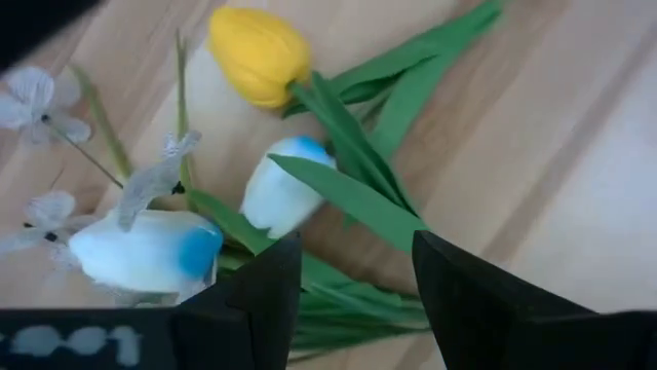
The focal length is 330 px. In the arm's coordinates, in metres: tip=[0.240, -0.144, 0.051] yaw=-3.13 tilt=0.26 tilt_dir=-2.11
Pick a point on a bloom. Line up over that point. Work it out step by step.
Bloom: at (281, 200)
Going straight down, the gripper lands at: (334, 210)
Gap right in the picture: about -0.026 m
Gap up in the picture: about 0.012 m
Picture right, in the arm's axes = (cos(yaw), sin(yaw)) = (cos(-3.13), sin(-3.13)) = (-1.000, -0.012)
Picture up, in the arm's axes = (-sin(yaw), cos(yaw)) = (0.012, -1.000)
Move = gap right * picture right + gap up * picture up = -0.026 * (-1.000, -0.012) + 0.012 * (0.012, -1.000) = (0.026, -0.012) m
Goal = tip + move = (0.240, -0.144) + (0.026, -0.012) = (0.266, -0.156) m
Distance to move = sqrt(0.026^2 + (-0.012)^2) = 0.029 m
Lined up before moving (within 0.02 m)? 0.029 >= 0.02, so no
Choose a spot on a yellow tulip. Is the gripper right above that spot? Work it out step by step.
Yellow tulip: at (259, 47)
Going straight down, the gripper lands at: (334, 210)
Gap right in the picture: about -0.033 m
Gap up in the picture: about 0.070 m
Picture right, in the arm's axes = (cos(yaw), sin(yaw)) = (cos(-3.13), sin(-3.13)) = (-1.000, -0.012)
Picture up, in the arm's axes = (-sin(yaw), cos(yaw)) = (0.012, -1.000)
Move = gap right * picture right + gap up * picture up = -0.033 * (-1.000, -0.012) + 0.070 * (0.012, -1.000) = (0.034, -0.070) m
Goal = tip + move = (0.240, -0.144) + (0.034, -0.070) = (0.274, -0.214) m
Distance to move = sqrt(0.034^2 + (-0.070)^2) = 0.078 m
Lined up (within 0.02 m)? 0.078 >= 0.02, so no
